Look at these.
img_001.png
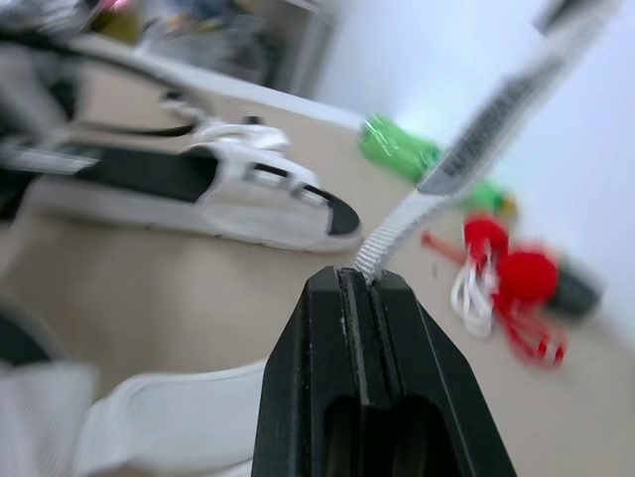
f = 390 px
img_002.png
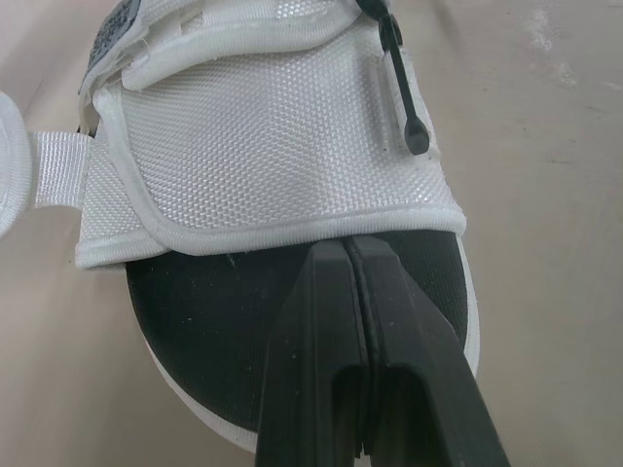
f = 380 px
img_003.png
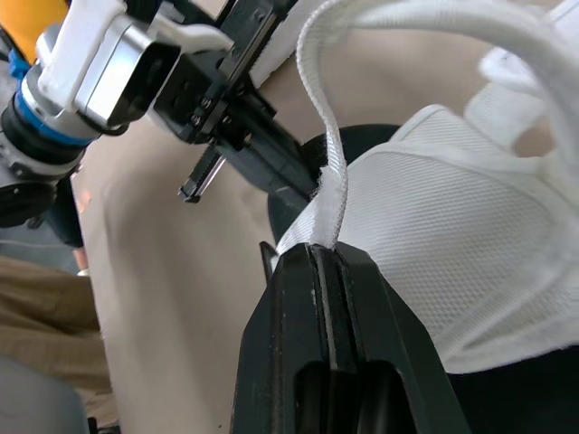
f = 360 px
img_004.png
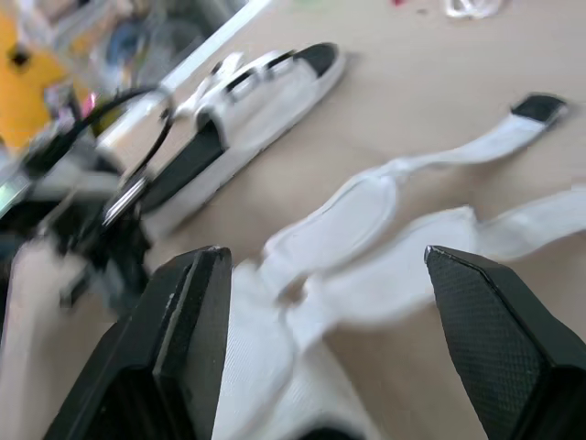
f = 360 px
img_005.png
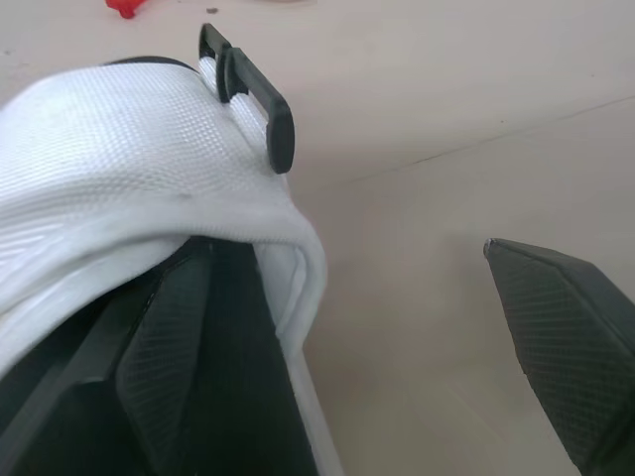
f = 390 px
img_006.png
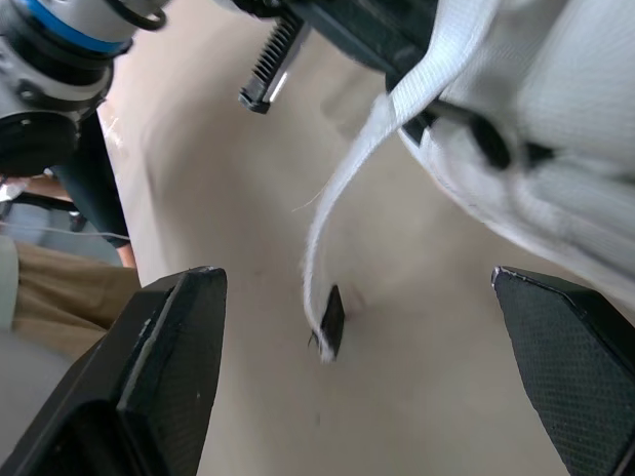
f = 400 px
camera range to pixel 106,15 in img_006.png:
0.212 meters
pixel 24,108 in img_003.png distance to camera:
0.224 meters
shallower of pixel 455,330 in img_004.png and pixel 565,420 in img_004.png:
pixel 565,420 in img_004.png
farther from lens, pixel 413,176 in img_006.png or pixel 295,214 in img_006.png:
pixel 295,214 in img_006.png
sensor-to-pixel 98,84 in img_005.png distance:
0.098 meters
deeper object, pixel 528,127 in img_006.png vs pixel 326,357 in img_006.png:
pixel 326,357 in img_006.png
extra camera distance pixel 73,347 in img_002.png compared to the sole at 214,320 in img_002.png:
0.030 meters
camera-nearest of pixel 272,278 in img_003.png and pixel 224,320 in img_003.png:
pixel 272,278 in img_003.png
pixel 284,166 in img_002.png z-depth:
0.102 meters
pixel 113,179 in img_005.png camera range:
0.071 meters
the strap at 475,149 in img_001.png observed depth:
0.073 meters
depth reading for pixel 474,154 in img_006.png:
0.087 meters
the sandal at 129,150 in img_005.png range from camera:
0.078 meters
